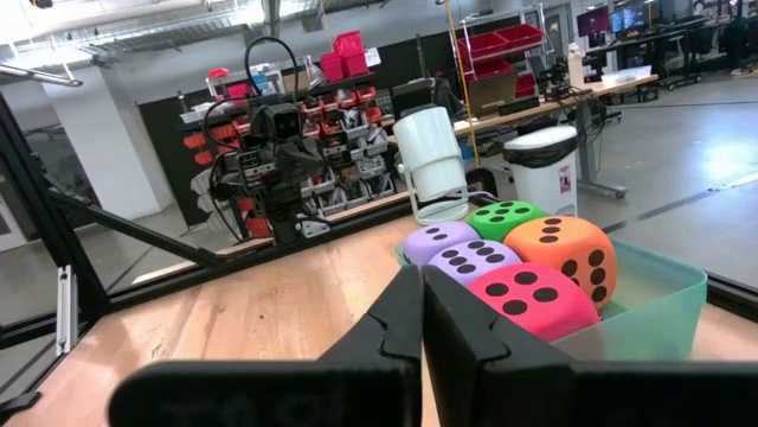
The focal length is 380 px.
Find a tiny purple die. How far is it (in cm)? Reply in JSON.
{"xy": [441, 235], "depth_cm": 42.8}
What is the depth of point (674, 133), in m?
3.536
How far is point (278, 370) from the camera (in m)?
0.035
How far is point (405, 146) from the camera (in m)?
0.680
